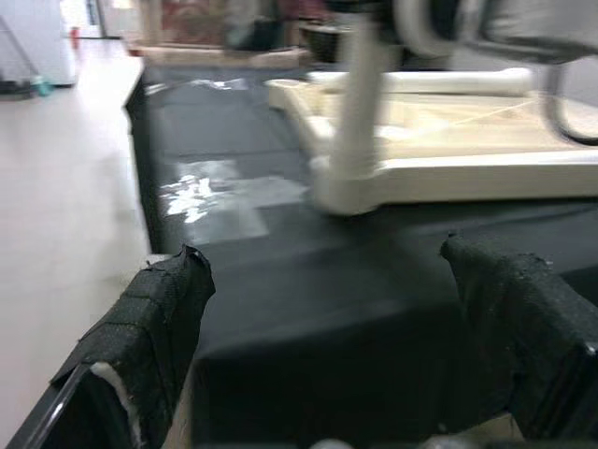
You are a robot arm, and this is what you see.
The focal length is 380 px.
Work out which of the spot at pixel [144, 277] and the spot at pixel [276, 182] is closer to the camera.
The spot at pixel [144, 277]

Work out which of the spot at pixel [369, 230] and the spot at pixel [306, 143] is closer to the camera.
The spot at pixel [369, 230]

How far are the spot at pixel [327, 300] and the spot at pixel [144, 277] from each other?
Approx. 13.8cm

